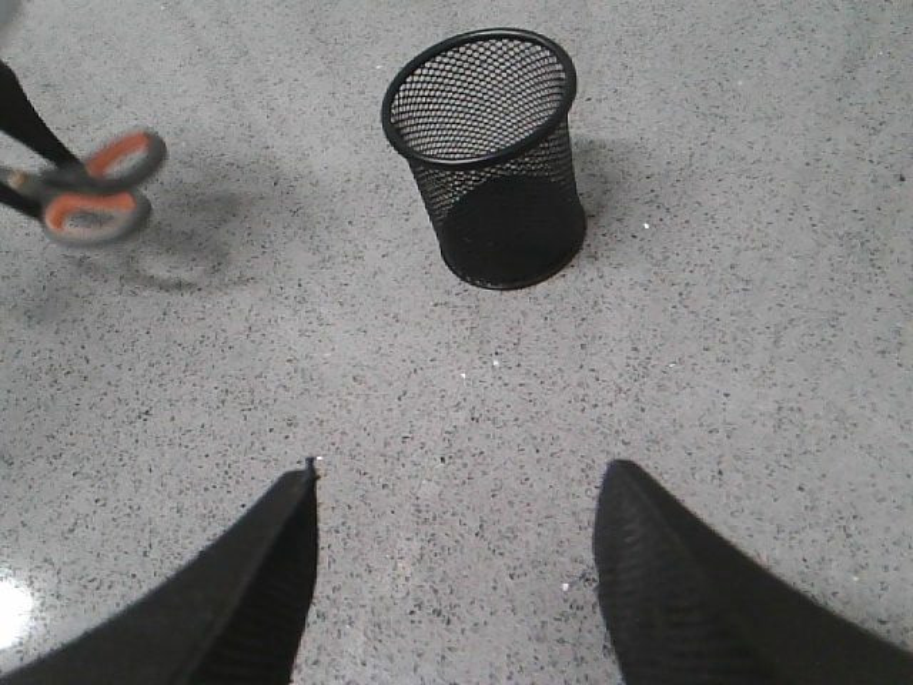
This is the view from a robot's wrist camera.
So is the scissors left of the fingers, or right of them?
left
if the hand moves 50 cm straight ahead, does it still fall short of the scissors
no
